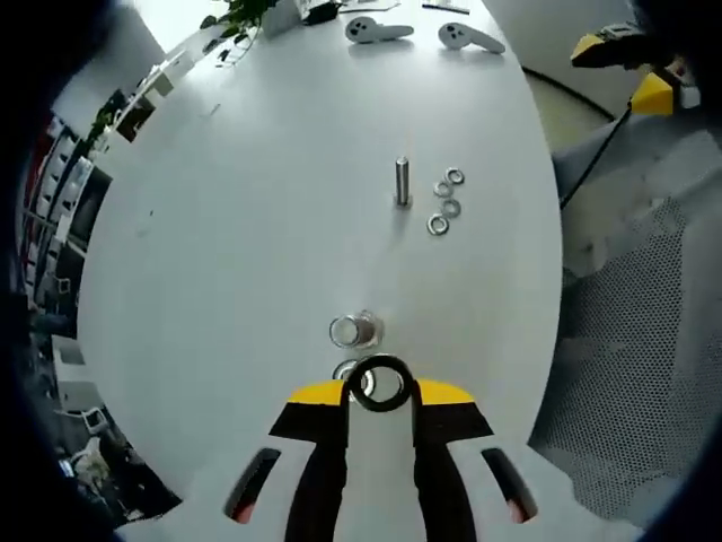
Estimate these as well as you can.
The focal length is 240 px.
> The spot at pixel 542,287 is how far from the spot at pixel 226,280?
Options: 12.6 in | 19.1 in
12.6 in
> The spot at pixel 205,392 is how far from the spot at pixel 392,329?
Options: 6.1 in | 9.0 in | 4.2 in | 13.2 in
9.0 in
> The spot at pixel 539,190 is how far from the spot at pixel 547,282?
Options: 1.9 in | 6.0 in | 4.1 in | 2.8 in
4.1 in
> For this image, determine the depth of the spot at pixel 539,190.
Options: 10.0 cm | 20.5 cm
20.5 cm
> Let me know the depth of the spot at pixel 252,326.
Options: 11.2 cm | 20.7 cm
20.7 cm
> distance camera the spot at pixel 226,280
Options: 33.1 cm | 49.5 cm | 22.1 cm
22.1 cm
